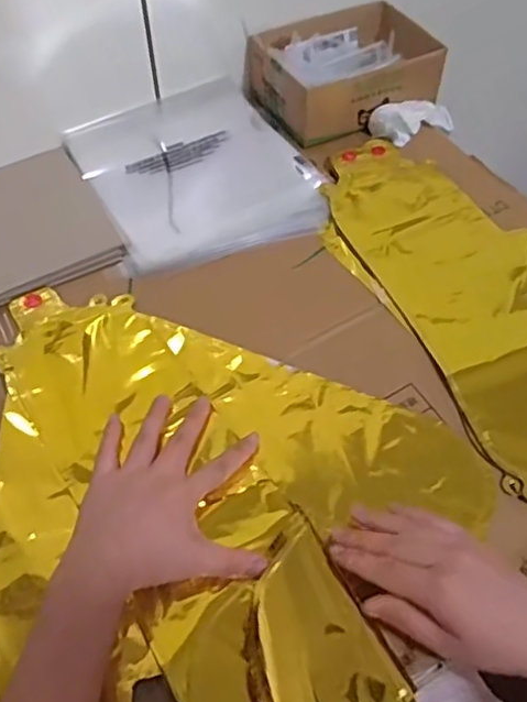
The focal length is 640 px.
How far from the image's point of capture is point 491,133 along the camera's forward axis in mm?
1496

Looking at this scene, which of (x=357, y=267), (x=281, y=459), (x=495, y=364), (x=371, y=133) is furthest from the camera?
(x=371, y=133)

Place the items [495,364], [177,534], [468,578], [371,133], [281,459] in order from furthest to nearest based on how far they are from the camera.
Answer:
[371,133]
[495,364]
[281,459]
[177,534]
[468,578]

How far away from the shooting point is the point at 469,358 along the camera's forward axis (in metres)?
0.542

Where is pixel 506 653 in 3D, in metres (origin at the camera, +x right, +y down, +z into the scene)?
(0.143, 0.178, 0.378)

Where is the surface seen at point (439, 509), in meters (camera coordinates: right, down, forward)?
(0.129, 0.116, 0.469)

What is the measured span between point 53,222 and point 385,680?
504 mm

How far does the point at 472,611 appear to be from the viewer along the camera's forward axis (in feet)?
1.257

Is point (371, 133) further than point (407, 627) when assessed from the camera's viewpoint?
Yes

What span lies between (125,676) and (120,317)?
282 mm

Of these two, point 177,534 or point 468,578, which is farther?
point 177,534

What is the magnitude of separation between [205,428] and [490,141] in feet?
4.250

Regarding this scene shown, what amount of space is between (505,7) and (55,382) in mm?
1244

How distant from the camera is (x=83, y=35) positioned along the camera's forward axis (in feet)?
2.086

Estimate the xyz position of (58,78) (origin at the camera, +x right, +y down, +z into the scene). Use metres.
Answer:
(-0.210, -0.280, 0.657)

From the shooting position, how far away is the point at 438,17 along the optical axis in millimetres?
1339

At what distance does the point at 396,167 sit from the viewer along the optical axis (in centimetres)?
67.9

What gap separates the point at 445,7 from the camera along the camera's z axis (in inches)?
51.81

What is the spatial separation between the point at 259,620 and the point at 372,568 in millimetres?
78

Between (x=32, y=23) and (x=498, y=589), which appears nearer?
(x=498, y=589)

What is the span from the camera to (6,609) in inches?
16.86

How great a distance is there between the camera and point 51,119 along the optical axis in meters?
0.677
